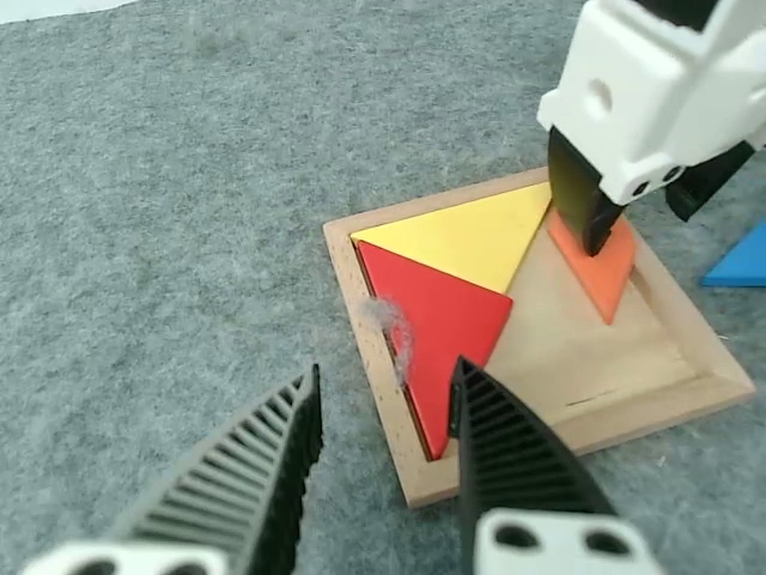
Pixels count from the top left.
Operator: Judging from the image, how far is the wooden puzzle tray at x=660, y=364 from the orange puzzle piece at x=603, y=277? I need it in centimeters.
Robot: around 3.7 cm
